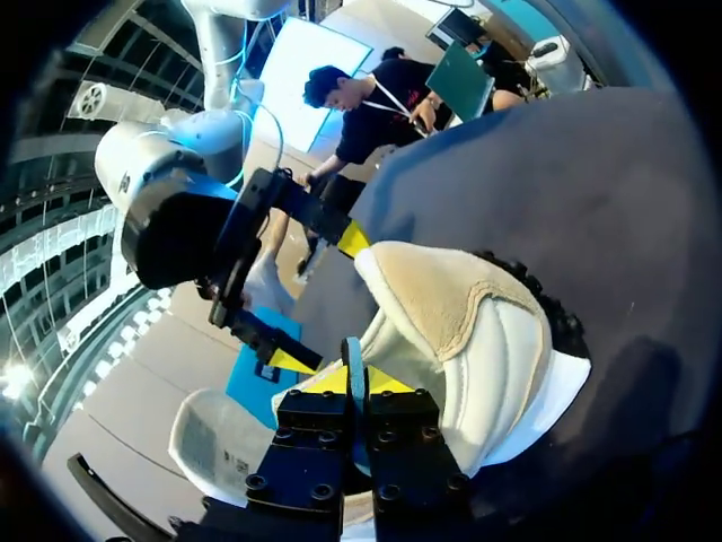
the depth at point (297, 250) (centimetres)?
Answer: About 219.9 centimetres
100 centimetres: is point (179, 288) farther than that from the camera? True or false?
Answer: True
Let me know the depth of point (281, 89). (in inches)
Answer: About 51.3 inches
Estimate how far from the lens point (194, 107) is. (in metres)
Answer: About 3.434 metres
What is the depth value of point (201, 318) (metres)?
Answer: About 2.054 metres
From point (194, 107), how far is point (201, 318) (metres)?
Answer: About 5.005 metres
